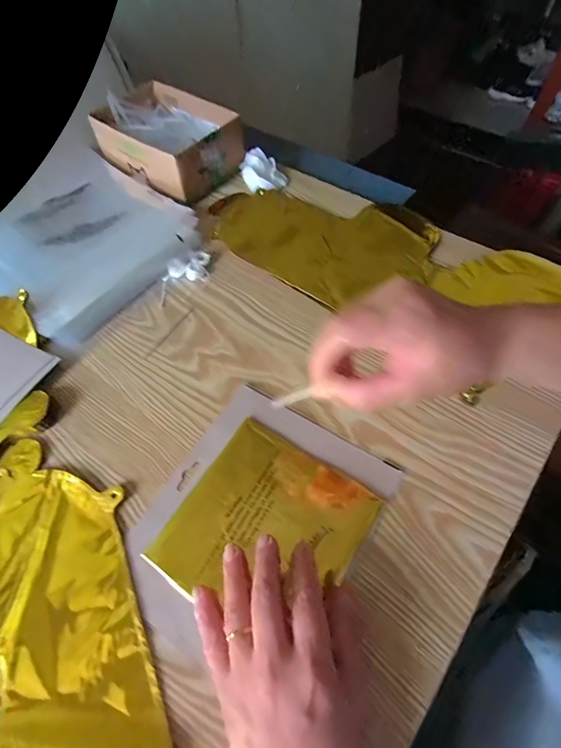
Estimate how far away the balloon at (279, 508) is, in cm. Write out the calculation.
Endpoints: (302, 449), (188, 597)
Physical size ≈ 14.7 cm
Apparent size = √((302 - 188)² + (597 - 449)²) = 187 px
Focal length ≈ 380 px
Depth = focal length × physical size / apparent size = 380 × 14.7 / 187 = 29.9 cm
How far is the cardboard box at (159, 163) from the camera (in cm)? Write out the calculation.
Endpoints: (98, 108), (233, 175)
Physical size ≈ 21.4 cm
Apparent size = √((233 - 98)² + (175 - 108)²) = 151 px
Depth = focal length × physical size / apparent size = 380 × 21.4 / 151 = 53.9 cm
